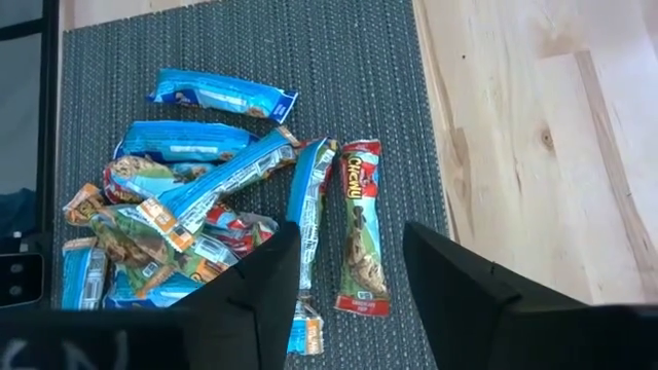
### What's the camera's distance to the point at column 434, row 50?
It's 288 mm away.

### Does the gap between the lens and the point at column 203, row 264 exceed 100 mm? Reply YES or NO.
YES

### closest to cam between the point at column 328, row 167 and the point at column 202, row 52?
The closer one is the point at column 328, row 167.

### Has the point at column 101, row 334 got more than 20 mm of space between it and the camera? Reply YES or NO.
YES

### How far is the point at column 200, row 122 from where the picture was taken?
Somewhere near 291 mm.

